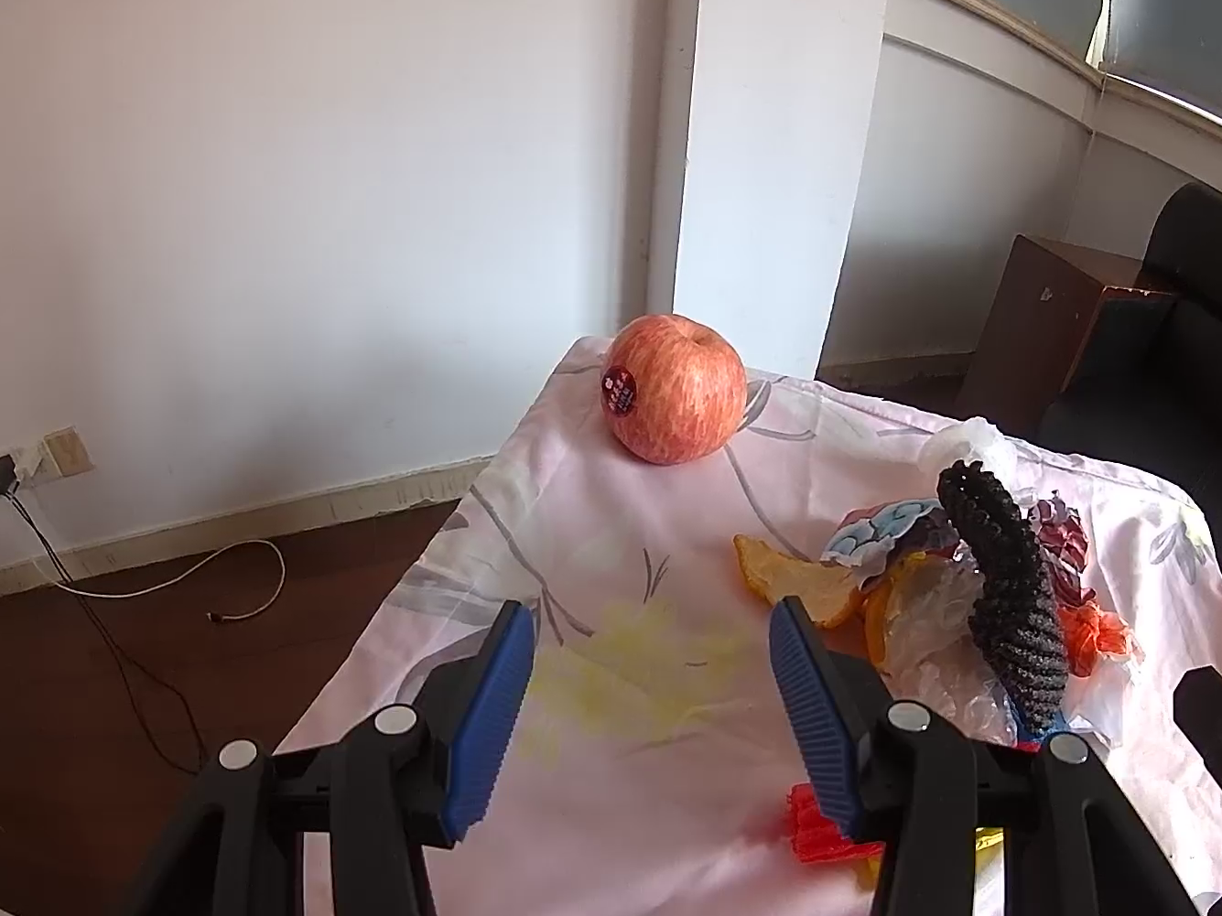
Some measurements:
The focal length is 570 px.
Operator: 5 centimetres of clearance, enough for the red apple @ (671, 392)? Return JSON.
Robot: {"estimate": false}
